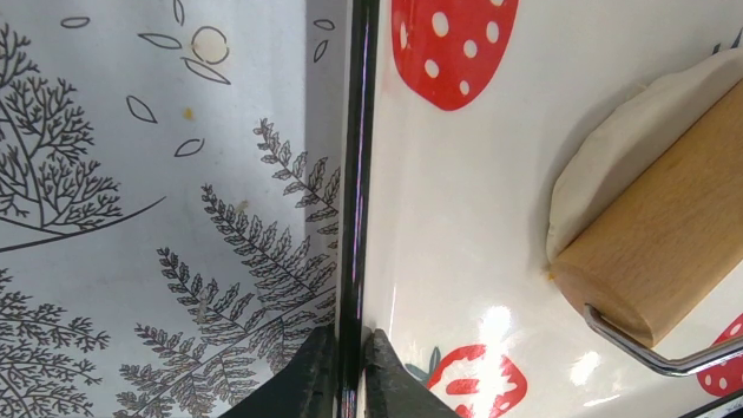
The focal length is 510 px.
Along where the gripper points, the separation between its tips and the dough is 5.8 centimeters.
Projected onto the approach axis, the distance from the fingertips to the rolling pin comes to 3.3 centimeters.
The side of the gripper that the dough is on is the right.
